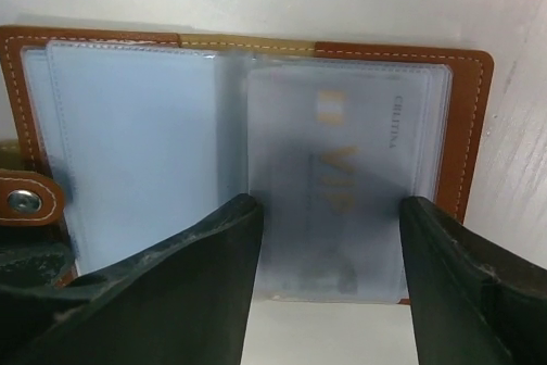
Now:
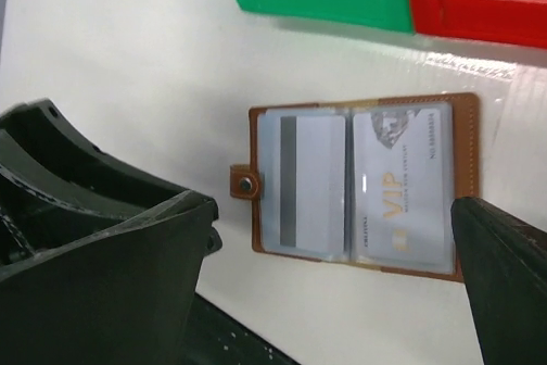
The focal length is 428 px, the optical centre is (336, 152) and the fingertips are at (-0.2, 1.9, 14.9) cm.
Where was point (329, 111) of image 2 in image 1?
[206, 55]
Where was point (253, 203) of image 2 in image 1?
[50, 232]
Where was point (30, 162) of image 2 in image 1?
out of view
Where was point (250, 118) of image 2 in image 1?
[0, 49]
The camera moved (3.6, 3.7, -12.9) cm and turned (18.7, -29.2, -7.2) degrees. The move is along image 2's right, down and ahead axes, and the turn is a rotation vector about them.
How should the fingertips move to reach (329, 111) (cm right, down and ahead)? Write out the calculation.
In image 1: (206, 55)
Lens distortion: small
Without the rotation = (206, 55) rotated by (-18.7, 29.2, 7.2) degrees = (435, 198)
Parallax in x = 435 - 329 = 106 px
Pixels from centre = 435 - 336 = 99 px
Depth = (focal length * move right - pixels from centre * move ahead) / parallax = (428 * 3.6 - 99 * (-12.9)) / 106 = (1540.8 - (-1277.1)) / 106 = 2817.9 / 106 = 26.6 cm
Right of the camera = (x - centre x) * depth / focal length = (329 - 336) * 26.6 / 428 = -0.4 cm
Down from the camera = (y - centre y) * depth / focal length = (111 - 152) * 26.6 / 428 = -2.5 cm
Offset = (right, down, depth) - fingertips = (-0.4, -2.5, 26.6) - (-0.2, 1.9, 14.9) = (-0.2, -4.4, 11.7) cm
Would the fingertips close on that exact spot? no
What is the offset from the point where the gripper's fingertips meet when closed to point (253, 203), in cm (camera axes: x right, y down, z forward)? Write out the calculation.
In image 1: (50, 232)
Lens distortion: small
Without the rotation = (50, 232) rotated by (-18.7, 29.2, 7.2) degrees = (275, 341)
Parallax in y = 341 - 203 = 138 px
Pixels from centre = 341 - 152 = 189 px
Depth = (focal length * move down - pixels from centre * move ahead) / parallax = (428 * 3.7 - 189 * (-12.9)) / 138 = (1583.6 - (-2438.1)) / 138 = 4021.7 / 138 = 29.1 cm
Right of the camera = (x - centre x) * depth / focal length = (253 - 336) * 29.1 / 428 = -5.6 cm
Down from the camera = (y - centre y) * depth / focal length = (203 - 152) * 29.1 / 428 = 3.5 cm
Offset = (right, down, depth) - fingertips = (-5.6, 3.5, 29.1) - (-0.2, 1.9, 14.9) = (-5.4, 1.6, 14.2) cm
Would the fingertips close on that exact spot? no
